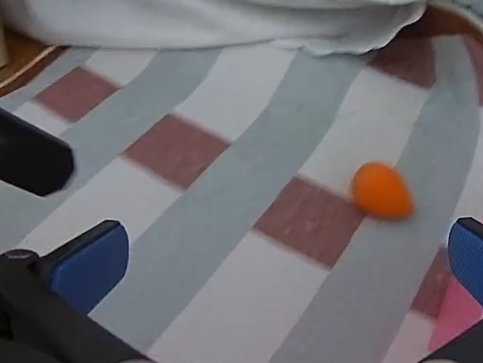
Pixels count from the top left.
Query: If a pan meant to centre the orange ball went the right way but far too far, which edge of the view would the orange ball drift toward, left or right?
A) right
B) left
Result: B
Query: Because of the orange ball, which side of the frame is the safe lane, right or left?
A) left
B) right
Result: A
